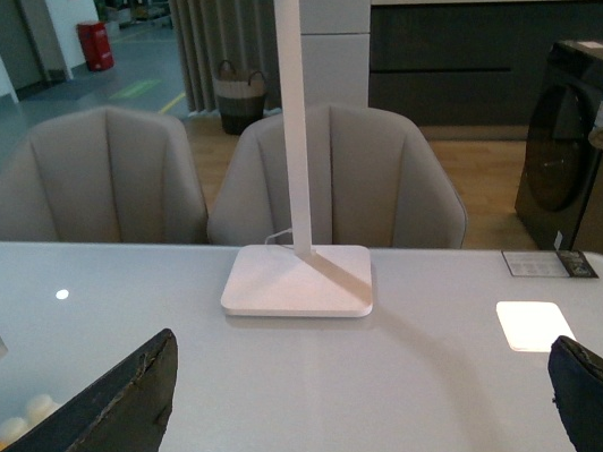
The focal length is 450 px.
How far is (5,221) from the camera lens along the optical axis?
0.944 metres

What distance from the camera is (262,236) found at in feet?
3.102

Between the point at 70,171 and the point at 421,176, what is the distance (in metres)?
0.728

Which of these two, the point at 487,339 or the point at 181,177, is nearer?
the point at 487,339

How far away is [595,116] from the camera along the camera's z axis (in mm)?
1610

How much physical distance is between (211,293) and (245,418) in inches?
9.73

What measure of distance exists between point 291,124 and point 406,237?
411 mm

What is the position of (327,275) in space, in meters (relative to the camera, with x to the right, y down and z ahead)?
(0.041, 0.080, 0.720)

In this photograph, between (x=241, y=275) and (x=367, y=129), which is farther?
(x=367, y=129)

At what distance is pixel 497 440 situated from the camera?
18.38 inches

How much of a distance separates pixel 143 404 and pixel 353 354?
0.535m

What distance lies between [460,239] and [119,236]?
0.732 m

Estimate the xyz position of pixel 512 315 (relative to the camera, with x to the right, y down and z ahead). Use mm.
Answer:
(310, 131, 639)

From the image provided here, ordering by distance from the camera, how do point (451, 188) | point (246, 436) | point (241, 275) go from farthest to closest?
point (451, 188) → point (241, 275) → point (246, 436)

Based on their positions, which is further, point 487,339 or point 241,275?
point 241,275

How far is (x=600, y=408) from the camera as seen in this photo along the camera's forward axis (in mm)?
78

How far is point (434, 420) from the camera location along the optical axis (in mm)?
495

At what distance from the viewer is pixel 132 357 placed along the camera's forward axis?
87 millimetres

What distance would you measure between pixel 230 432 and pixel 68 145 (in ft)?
2.416

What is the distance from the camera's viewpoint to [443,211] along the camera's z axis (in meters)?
0.867

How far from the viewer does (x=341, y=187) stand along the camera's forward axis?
962mm

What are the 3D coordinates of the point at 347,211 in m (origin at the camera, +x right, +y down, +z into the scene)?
(0.100, -0.031, 0.978)

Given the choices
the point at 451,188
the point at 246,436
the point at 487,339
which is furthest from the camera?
the point at 451,188
